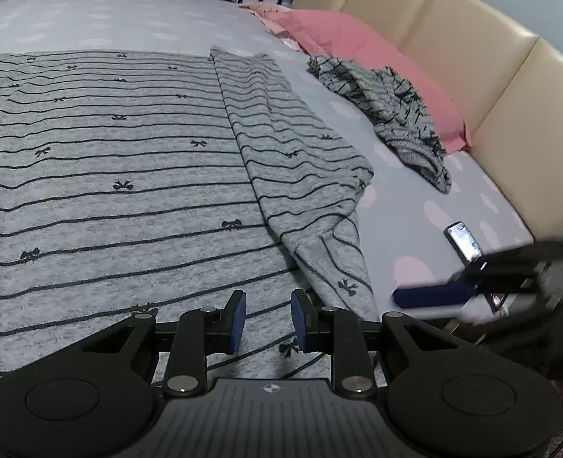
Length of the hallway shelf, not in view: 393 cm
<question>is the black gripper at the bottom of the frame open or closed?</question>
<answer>Open</answer>
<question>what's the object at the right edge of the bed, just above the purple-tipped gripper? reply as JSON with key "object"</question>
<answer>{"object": "phone"}</answer>
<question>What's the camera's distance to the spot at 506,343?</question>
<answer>Approximately 4 inches.</answer>
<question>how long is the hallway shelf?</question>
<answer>393 cm</answer>
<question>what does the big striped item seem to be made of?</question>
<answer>Soft knit fabric</answer>
